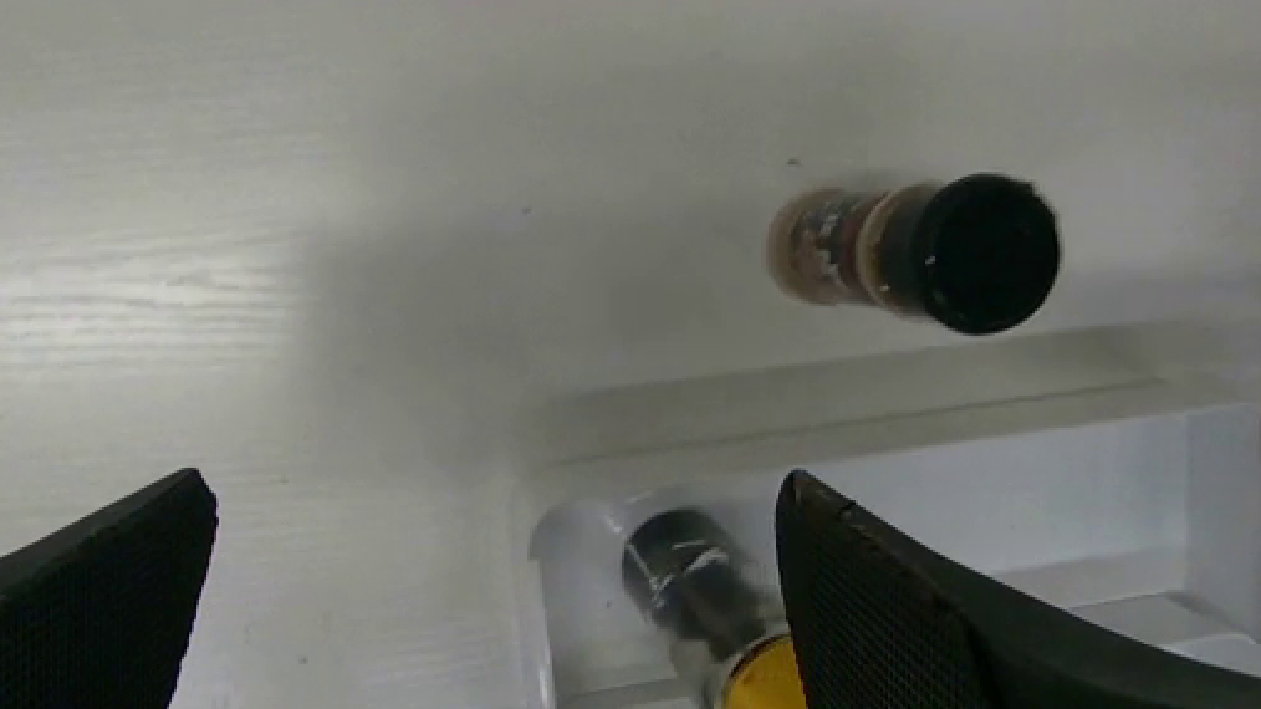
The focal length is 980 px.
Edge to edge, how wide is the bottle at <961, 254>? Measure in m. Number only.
0.034

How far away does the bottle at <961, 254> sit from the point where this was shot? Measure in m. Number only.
0.245

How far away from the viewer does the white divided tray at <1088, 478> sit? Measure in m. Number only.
0.372

